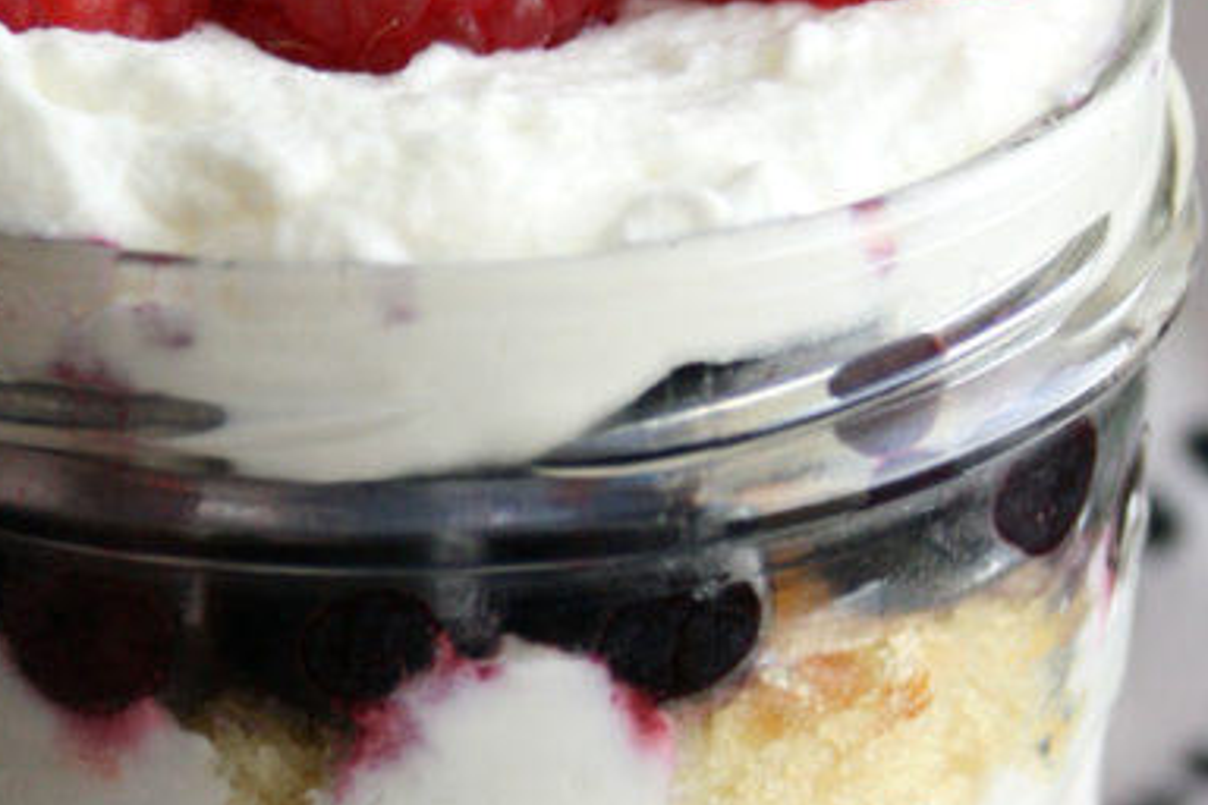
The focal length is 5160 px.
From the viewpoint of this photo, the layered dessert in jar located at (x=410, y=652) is twenty-seven centimetres away.
